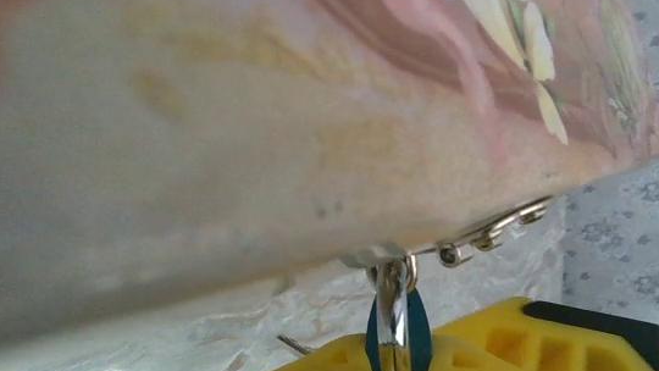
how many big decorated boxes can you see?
there's just one.

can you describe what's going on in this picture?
a pale cream and pink box-like object with a flower design fills most of the view, with shiny metal hardware along its lower edge. yellow and black gripper parts show at the bottom right, and behind are a pale marbled surface and a light patterned background.

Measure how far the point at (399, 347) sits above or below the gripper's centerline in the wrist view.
up 0.016 metres

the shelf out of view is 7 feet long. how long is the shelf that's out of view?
it's 7 feet long.

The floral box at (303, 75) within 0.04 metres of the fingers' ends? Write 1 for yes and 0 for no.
0

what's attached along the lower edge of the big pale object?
shiny metal hardware

